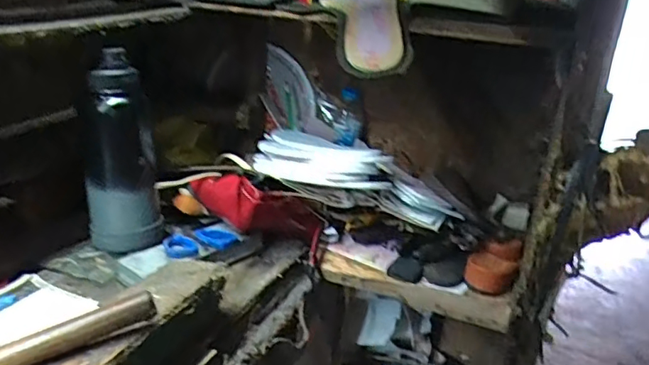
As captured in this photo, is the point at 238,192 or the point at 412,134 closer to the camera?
the point at 238,192

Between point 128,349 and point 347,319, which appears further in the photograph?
point 347,319

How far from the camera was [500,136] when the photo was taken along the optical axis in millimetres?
875

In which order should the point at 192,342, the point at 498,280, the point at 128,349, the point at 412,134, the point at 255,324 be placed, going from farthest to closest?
the point at 412,134 > the point at 498,280 > the point at 255,324 > the point at 192,342 > the point at 128,349

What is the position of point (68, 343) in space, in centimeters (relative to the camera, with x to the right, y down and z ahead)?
(-20.8, 13.1, 43.0)

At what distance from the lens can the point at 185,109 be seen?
1.012 meters

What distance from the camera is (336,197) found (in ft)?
2.545

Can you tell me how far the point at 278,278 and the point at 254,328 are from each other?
82mm

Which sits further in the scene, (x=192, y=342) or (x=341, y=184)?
(x=341, y=184)

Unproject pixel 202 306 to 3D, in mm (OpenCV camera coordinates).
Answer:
(-132, 134, 571)

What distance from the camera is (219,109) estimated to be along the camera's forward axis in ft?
3.294

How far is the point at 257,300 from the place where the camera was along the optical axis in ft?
2.070

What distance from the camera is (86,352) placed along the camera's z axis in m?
0.443

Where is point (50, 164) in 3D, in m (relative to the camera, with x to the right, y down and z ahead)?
(-0.364, -0.024, 0.700)

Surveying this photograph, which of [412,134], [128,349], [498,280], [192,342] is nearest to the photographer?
[128,349]

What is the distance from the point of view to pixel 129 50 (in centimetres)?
97.3

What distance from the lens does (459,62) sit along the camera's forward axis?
27.36 inches

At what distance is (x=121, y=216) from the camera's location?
26.92 inches

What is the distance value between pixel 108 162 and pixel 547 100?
0.612m

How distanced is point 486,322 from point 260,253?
0.306m

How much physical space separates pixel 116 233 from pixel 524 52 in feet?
1.841

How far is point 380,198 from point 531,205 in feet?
0.904

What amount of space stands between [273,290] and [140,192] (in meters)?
0.212
